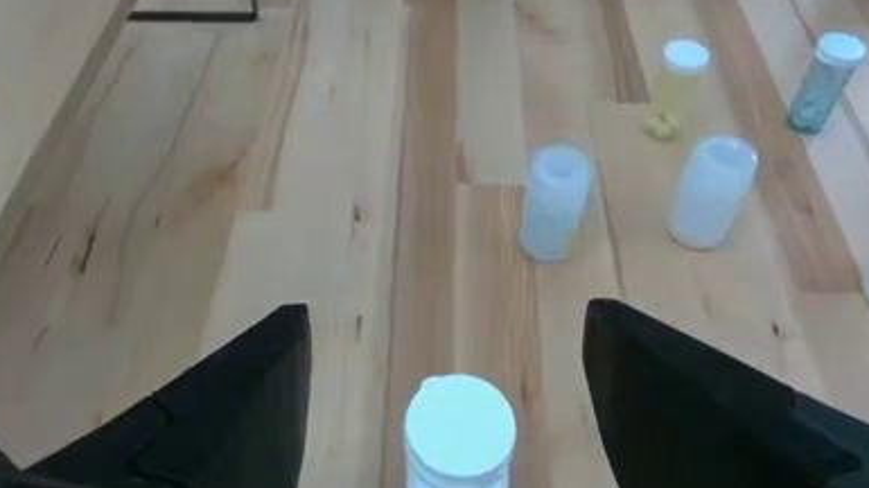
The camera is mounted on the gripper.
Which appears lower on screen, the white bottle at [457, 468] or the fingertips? the white bottle at [457, 468]
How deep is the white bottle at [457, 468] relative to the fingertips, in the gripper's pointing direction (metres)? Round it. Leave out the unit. 0.11
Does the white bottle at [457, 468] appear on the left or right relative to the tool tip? right
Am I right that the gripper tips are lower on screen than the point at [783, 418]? no
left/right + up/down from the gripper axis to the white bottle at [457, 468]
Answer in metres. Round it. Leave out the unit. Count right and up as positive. (0.02, -0.11)
